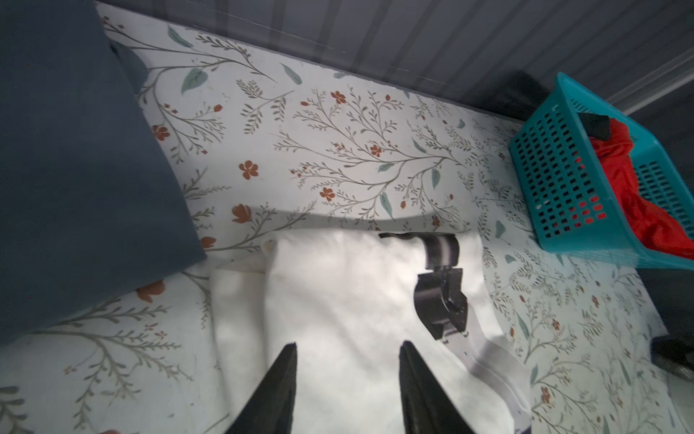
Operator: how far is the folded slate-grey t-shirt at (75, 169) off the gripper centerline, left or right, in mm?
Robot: Left 156 millimeters.
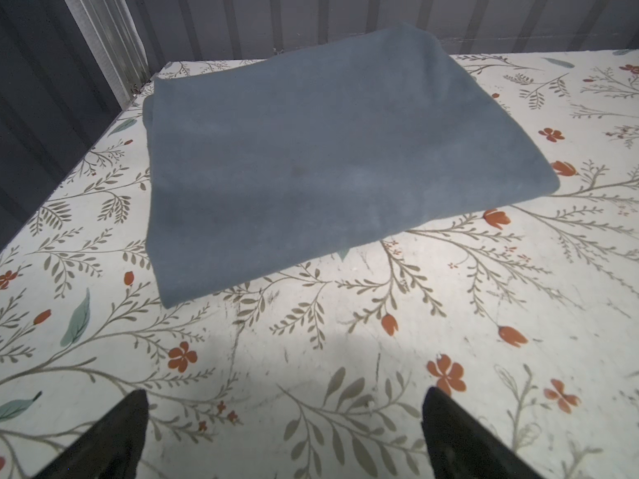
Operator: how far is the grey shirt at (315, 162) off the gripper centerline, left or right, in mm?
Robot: Right 22 millimeters.
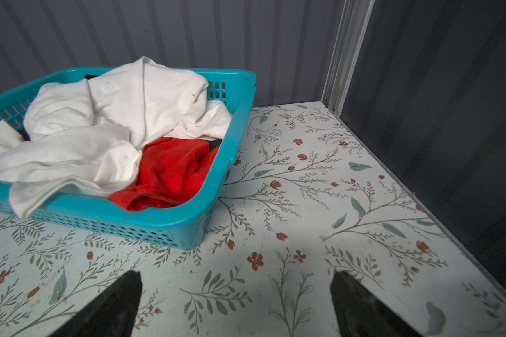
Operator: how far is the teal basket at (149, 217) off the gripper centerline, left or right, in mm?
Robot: Left 52 millimeters.
